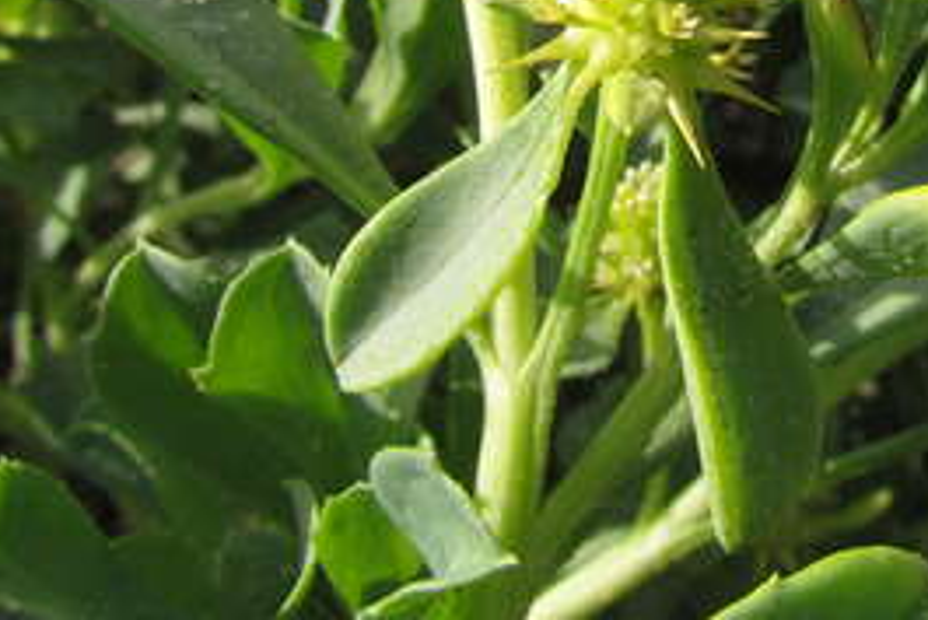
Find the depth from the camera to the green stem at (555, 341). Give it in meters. about 0.190m
